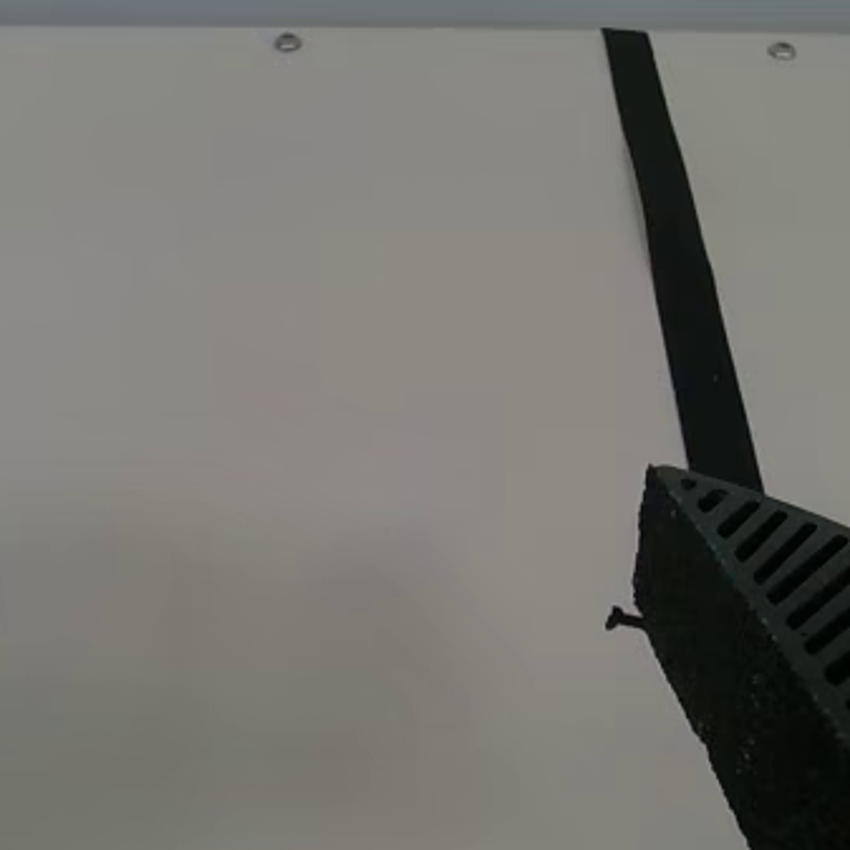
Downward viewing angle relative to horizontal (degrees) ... 48
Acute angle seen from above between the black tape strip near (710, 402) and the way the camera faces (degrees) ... 2
